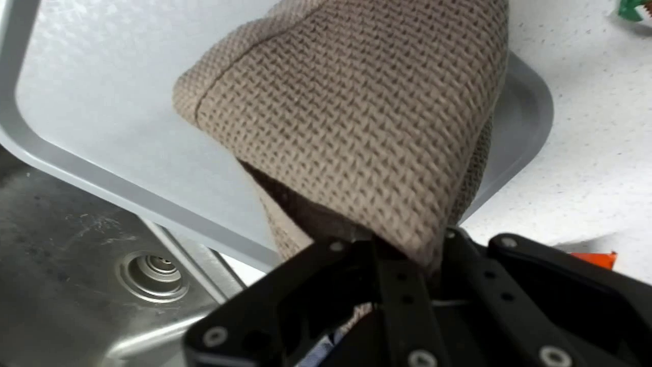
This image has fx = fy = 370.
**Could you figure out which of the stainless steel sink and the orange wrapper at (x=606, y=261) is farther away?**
Of the two, the stainless steel sink and the orange wrapper at (x=606, y=261), the farther is the stainless steel sink.

